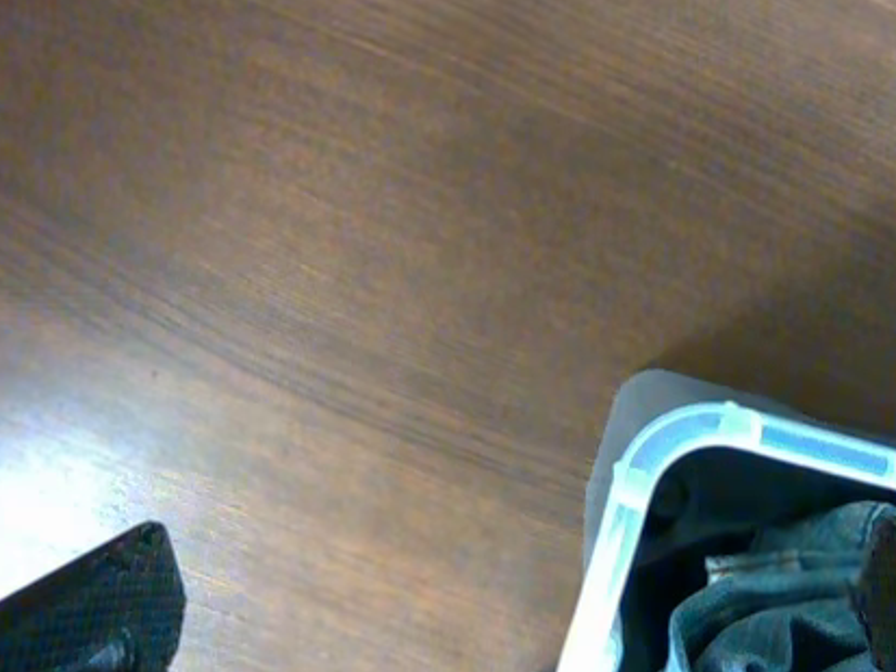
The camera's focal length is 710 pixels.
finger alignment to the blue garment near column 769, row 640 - 7.1 cm right, 10.4 cm down
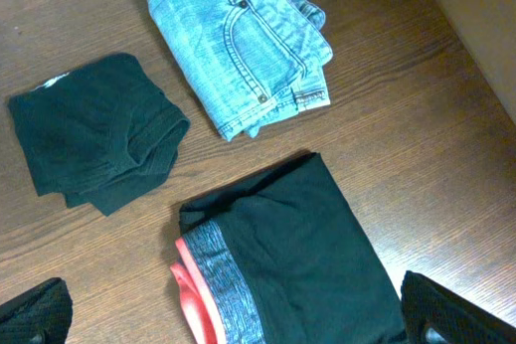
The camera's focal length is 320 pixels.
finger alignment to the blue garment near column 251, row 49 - 2.9 cm right, 5.3 cm up
